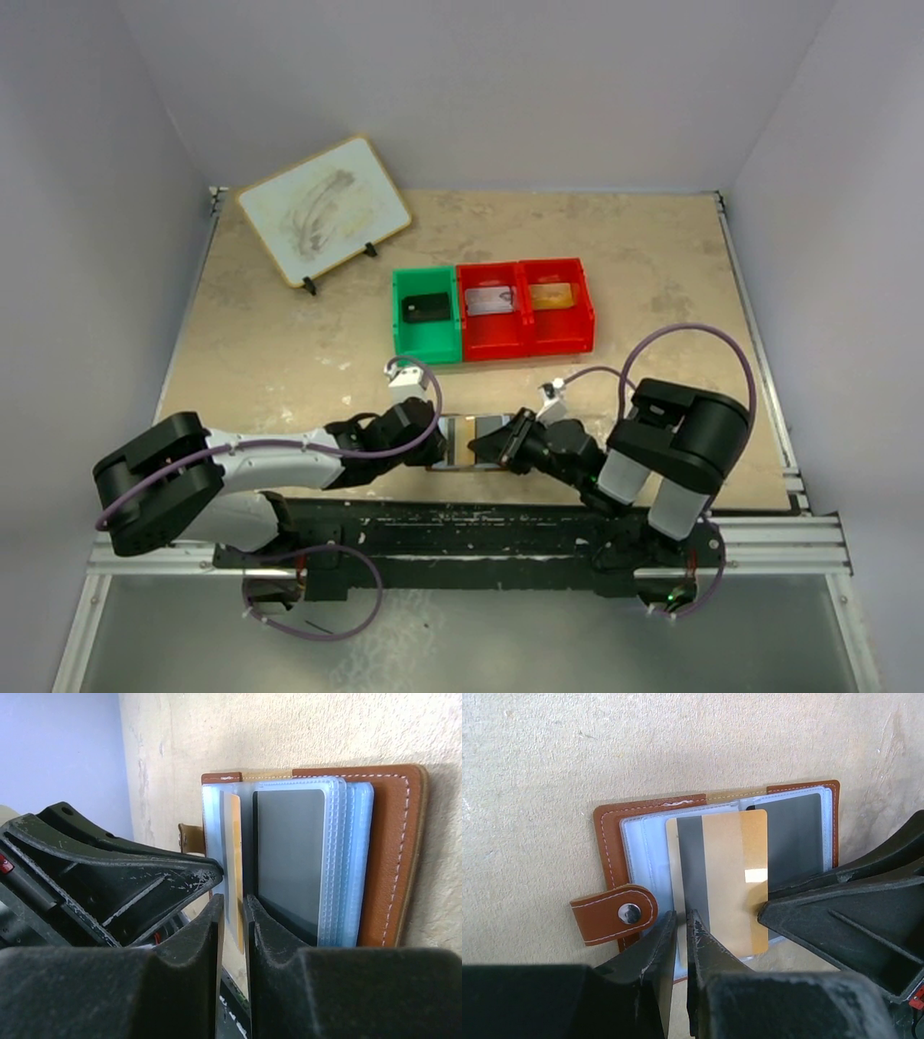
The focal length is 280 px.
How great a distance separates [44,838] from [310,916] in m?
0.15

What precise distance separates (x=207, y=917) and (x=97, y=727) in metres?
0.64

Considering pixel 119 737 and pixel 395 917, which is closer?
pixel 395 917

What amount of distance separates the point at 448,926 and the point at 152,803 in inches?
15.29

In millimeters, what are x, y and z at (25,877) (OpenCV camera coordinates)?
(-118, 4, 156)

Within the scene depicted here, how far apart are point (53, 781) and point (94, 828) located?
1.634 feet

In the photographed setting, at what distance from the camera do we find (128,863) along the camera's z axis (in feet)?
0.55

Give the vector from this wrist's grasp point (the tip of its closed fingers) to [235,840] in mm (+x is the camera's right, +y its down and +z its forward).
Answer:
(1, -31, 1)

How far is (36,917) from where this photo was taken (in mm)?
161

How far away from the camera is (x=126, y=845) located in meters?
0.19

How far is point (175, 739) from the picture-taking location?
0.27 m

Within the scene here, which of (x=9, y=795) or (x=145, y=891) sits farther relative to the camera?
(x=9, y=795)

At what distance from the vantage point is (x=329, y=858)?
92 millimetres

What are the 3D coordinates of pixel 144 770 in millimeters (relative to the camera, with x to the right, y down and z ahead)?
(-137, -150, 423)

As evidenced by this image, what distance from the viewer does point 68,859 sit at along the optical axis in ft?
0.54

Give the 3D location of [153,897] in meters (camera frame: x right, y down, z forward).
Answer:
(-0.053, 0.018, 0.183)

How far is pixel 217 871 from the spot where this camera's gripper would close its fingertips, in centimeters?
3.7

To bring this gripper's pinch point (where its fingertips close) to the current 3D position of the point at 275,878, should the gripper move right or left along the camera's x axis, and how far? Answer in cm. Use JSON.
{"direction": "right", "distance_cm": 1.9}

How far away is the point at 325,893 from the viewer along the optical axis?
0.10 metres

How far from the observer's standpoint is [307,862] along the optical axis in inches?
4.03

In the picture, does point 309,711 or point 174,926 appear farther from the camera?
point 174,926

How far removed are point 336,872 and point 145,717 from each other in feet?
1.22

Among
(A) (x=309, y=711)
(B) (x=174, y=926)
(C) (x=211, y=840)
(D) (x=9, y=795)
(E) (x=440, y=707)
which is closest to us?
(E) (x=440, y=707)

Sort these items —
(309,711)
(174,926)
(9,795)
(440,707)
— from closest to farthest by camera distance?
(440,707) < (309,711) < (174,926) < (9,795)

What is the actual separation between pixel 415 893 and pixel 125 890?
0.514 ft

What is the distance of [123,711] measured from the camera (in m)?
0.54

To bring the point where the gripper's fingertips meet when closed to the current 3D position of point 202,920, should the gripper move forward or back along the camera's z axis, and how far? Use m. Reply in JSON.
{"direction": "back", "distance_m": 0.045}
